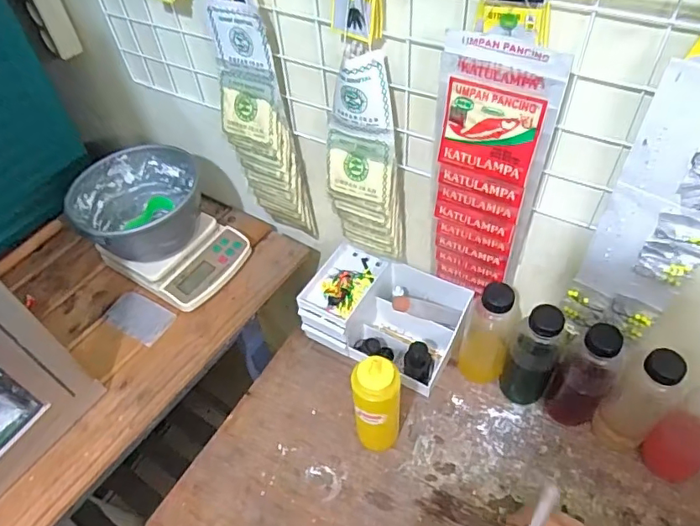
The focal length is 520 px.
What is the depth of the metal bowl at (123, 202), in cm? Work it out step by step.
Edges: (63, 203), (200, 203)
Actual span ≈ 21.9 cm
Span in pixels = 200 − 63 = 137 px
Distance from the camera = focal length × actual span ÷ span in pixels = 520 × 21.9 ÷ 137 = 83.1 cm
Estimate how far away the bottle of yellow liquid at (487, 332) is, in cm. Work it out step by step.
Edges: (504, 282), (473, 382)
Actual span ≈ 14.9 cm
Span in pixels = √((504 − 473)² + (382 − 282)²) = 105 px
Distance from the camera = focal length × actual span ÷ span in pixels = 520 × 14.9 ÷ 105 = 73.8 cm
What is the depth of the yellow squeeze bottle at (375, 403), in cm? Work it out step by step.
Edges: (375, 355), (375, 451)
Actual span ≈ 12.4 cm
Span in pixels = 451 − 355 = 96 px
Distance from the camera = focal length × actual span ÷ span in pixels = 520 × 12.4 ÷ 96 = 67.2 cm
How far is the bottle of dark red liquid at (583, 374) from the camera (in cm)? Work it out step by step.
Edges: (611, 324), (561, 424)
Actual span ≈ 14.6 cm
Span in pixels = √((611 − 561)² + (424 − 324)²) = 112 px
Distance from the camera = focal length × actual span ÷ span in pixels = 520 × 14.6 ÷ 112 = 67.8 cm
